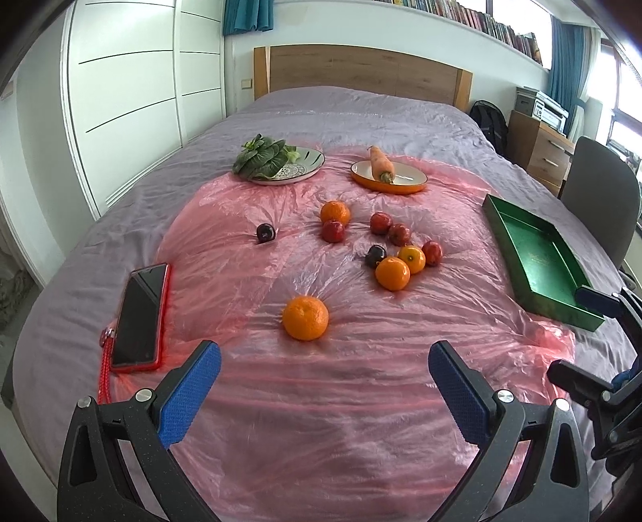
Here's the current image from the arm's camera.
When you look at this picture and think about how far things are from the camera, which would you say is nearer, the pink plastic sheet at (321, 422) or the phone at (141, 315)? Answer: pink plastic sheet
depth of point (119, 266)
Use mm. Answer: 289
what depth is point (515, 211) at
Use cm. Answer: 42.1
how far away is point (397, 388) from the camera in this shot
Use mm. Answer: 191
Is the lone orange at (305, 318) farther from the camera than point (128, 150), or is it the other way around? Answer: point (128, 150)
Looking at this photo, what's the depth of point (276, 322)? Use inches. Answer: 9.4
